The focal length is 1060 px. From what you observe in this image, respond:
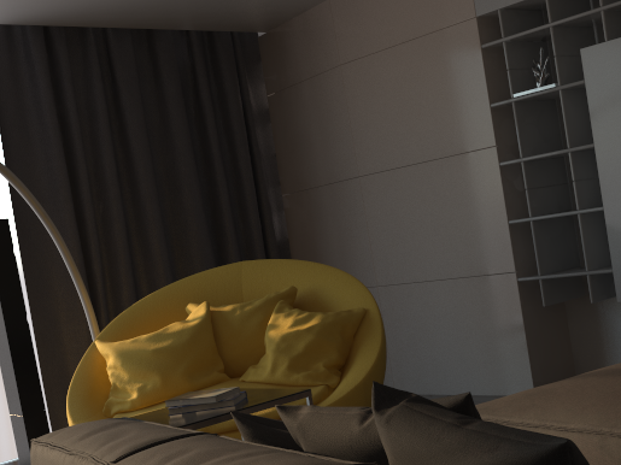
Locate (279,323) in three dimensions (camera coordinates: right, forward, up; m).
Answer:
(-0.15, 4.99, -0.43)

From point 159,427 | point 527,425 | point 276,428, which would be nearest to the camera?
point 276,428

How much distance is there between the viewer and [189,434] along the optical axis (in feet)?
7.90

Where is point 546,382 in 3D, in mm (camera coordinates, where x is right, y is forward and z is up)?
(1326, 5831, -841)

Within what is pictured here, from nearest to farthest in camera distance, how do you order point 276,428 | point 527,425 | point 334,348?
point 276,428
point 527,425
point 334,348

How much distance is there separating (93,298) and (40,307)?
382mm

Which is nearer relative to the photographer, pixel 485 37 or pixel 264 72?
pixel 485 37

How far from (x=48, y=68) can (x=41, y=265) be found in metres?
1.15

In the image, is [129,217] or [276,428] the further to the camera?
[129,217]

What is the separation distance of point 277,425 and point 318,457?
1.14 feet

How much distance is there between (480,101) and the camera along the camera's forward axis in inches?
229

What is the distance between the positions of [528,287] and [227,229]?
7.44ft

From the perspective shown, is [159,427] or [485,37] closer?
[159,427]

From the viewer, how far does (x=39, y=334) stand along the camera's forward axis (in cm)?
617

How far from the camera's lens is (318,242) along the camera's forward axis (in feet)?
23.7

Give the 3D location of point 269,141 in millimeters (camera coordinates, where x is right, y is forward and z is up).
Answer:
(-279, 7577, 634)

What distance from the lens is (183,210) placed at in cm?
701

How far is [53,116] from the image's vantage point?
638cm

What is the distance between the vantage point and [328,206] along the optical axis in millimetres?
7056

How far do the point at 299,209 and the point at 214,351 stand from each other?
2517mm

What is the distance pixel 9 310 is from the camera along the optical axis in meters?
3.20

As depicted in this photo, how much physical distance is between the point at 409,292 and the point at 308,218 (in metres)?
1.16

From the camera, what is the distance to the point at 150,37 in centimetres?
699
